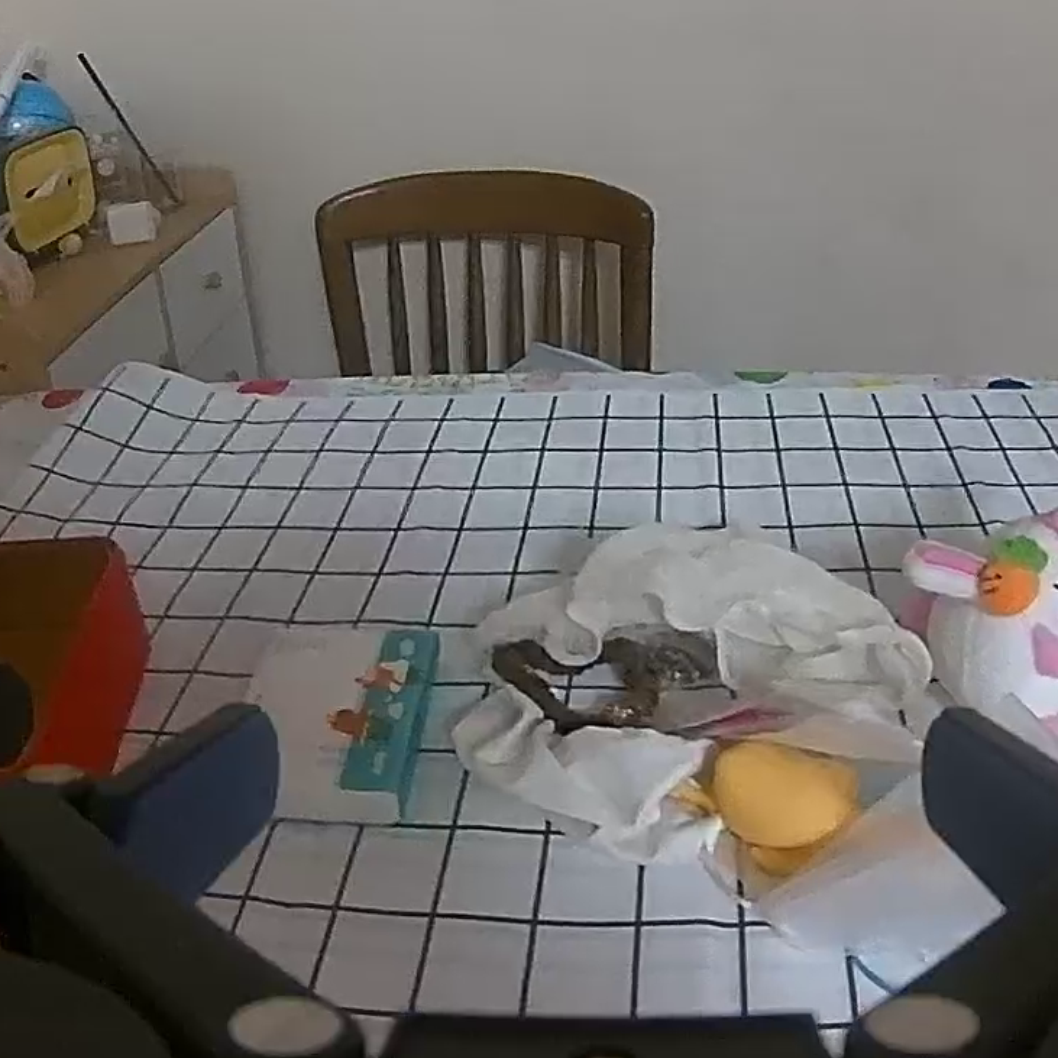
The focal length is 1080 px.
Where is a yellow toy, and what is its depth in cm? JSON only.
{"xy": [776, 798], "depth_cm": 38.8}
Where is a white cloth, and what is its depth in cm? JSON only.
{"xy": [733, 624], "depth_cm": 46.8}
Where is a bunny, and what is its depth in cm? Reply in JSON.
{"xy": [1044, 624], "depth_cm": 41.3}
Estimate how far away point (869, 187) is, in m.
1.404
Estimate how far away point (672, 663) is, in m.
0.495
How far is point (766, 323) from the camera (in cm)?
149.3
